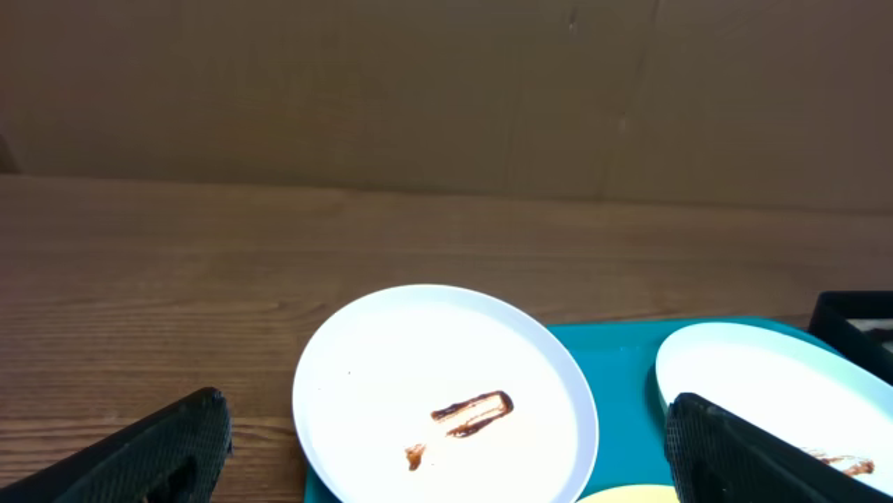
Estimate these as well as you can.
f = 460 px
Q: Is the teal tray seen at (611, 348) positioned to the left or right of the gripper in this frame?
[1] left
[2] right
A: 2
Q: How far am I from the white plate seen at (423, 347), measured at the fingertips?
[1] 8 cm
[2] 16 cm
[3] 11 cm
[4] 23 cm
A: 4
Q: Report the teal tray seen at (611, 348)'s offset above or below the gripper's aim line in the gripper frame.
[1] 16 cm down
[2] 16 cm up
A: 1
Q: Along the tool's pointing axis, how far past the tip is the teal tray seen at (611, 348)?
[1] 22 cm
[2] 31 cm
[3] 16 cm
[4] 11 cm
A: 1
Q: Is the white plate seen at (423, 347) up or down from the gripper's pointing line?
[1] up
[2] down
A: 2
